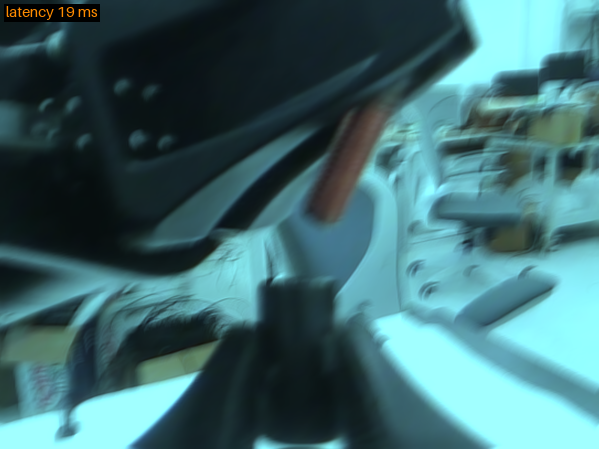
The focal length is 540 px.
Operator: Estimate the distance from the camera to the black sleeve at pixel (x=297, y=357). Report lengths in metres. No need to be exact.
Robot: 0.1 m
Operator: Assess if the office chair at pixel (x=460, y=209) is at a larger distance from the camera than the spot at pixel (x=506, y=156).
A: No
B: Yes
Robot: A
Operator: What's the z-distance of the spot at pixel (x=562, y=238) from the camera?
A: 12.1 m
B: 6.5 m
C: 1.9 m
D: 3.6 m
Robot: D
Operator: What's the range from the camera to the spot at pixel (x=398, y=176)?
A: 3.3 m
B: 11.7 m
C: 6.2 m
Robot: A
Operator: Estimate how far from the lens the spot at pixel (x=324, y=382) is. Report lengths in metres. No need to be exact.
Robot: 0.1 m
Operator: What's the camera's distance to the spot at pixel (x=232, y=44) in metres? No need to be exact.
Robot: 0.1 m
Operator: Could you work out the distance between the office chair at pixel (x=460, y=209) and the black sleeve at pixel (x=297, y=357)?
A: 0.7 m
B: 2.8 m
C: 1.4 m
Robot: B
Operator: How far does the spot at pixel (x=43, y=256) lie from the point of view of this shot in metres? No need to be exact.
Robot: 0.1 m
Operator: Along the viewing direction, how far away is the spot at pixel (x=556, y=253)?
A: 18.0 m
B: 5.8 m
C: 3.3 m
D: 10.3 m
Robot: C
